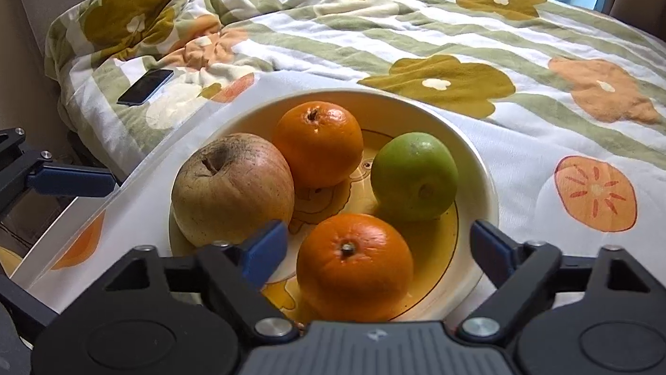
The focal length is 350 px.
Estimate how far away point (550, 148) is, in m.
0.281
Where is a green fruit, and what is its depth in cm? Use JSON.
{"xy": [414, 171], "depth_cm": 19.4}
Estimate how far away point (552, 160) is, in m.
0.270
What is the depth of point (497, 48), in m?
0.747
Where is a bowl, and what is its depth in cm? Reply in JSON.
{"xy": [448, 274], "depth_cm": 18.4}
